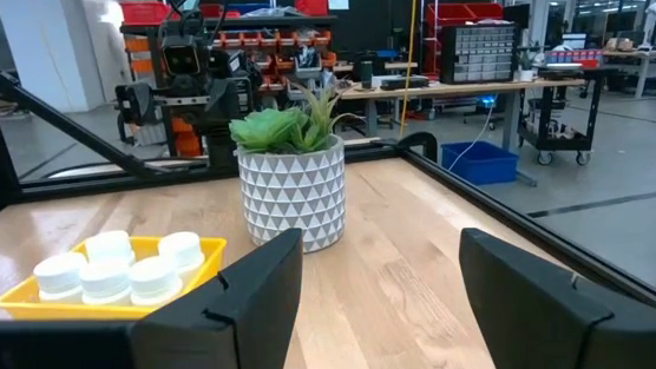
> Please give distance of the surface at column 435, row 221 from the surface at column 151, row 4.
About 8.3 feet.
> Checking: how far is the surface at column 286, row 136 from my camera right now?
About 1.4 feet.
> What distance separates the surface at column 115, row 59 from the surface at column 387, row 97?
About 14.1 feet.
> How far is the surface at column 435, row 221 from where the picture was taken?
About 1.7 feet.
> How far is the surface at column 115, row 59 from where the picture was taken?
About 16.6 feet.
> ok so the surface at column 144, row 2 and the surface at column 507, row 117, which one is further away from the camera in this shot
The surface at column 507, row 117.
> Roughly how far is the surface at column 144, row 2 from the surface at column 286, row 136 in the actual scene?
About 8.1 feet.
